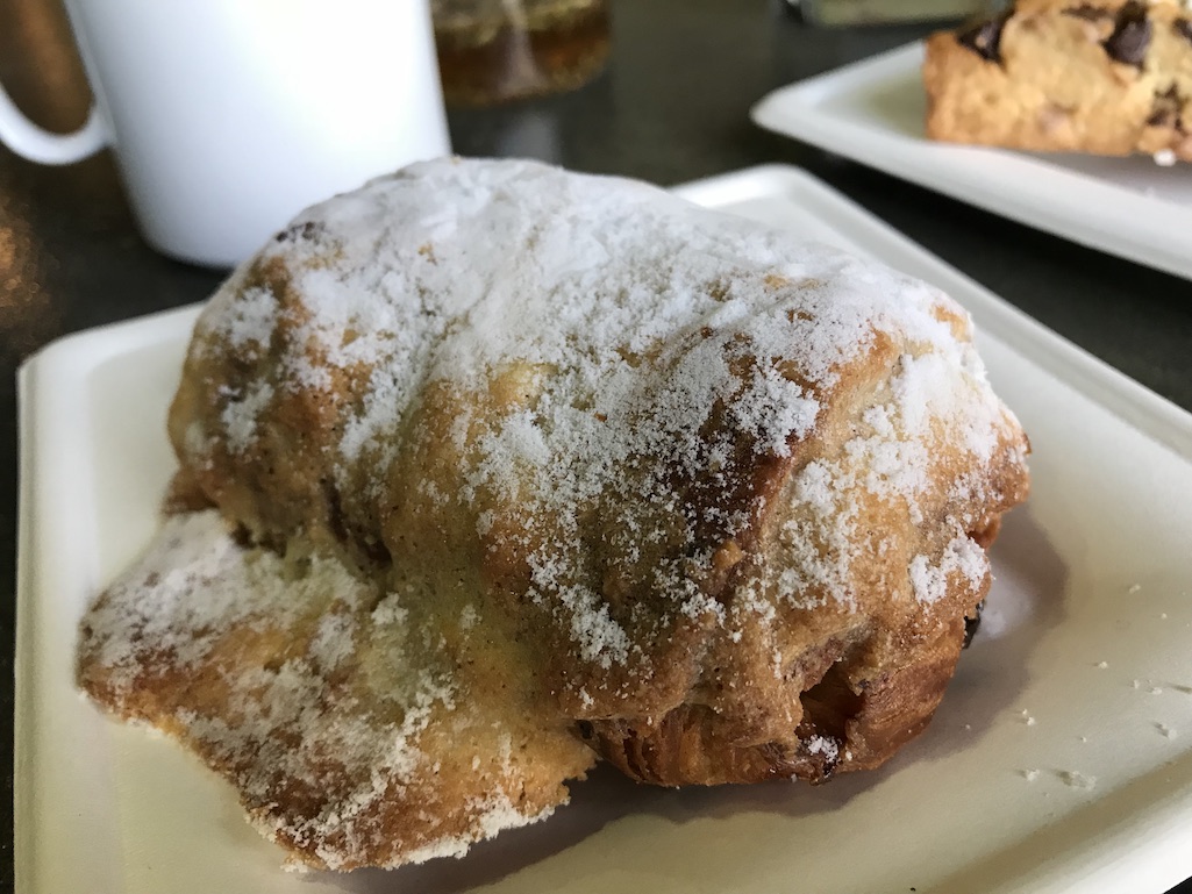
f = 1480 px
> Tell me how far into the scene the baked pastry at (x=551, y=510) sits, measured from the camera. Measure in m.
Depth: 0.196 meters.
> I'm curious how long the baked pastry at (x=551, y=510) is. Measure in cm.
13.0 centimeters end to end.
